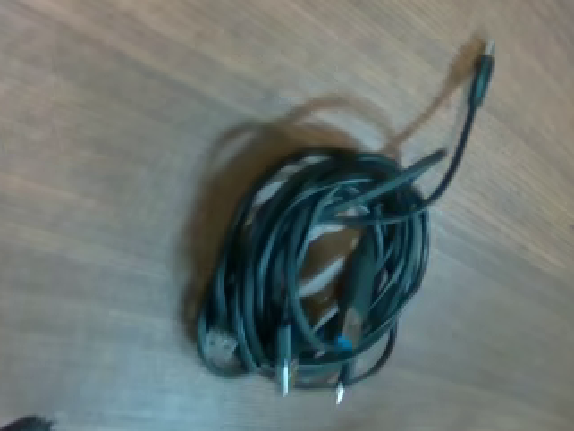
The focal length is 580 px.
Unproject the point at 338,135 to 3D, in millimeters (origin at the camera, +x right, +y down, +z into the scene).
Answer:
(20, -31, 226)

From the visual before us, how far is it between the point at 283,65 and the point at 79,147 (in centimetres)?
7.3

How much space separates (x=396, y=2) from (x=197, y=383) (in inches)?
6.51

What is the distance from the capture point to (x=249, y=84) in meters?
0.200

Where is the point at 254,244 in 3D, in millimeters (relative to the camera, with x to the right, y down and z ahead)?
(-11, 10, 202)

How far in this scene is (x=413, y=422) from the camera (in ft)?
1.042

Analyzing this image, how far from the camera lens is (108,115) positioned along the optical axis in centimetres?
18.0

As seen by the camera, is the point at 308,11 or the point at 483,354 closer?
the point at 308,11

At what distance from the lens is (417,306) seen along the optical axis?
0.934 ft

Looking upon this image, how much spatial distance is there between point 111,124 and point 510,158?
19.5 cm

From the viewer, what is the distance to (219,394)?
0.777 ft

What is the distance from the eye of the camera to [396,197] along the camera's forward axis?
0.231m

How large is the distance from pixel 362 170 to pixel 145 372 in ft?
0.358

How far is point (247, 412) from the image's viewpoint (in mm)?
248

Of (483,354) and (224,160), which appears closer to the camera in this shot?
(224,160)

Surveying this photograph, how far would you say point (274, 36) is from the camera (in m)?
0.199

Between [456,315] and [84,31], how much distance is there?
0.226m

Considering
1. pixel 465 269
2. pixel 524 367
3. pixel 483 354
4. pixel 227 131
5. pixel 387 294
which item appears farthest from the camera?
pixel 524 367

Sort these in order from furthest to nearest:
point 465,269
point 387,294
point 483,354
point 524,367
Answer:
1. point 524,367
2. point 483,354
3. point 465,269
4. point 387,294

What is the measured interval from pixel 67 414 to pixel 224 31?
0.458ft

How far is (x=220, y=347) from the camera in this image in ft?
0.729

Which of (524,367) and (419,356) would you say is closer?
(419,356)

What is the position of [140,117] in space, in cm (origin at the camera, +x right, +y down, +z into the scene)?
(-4.5, -3.0, 18.5)
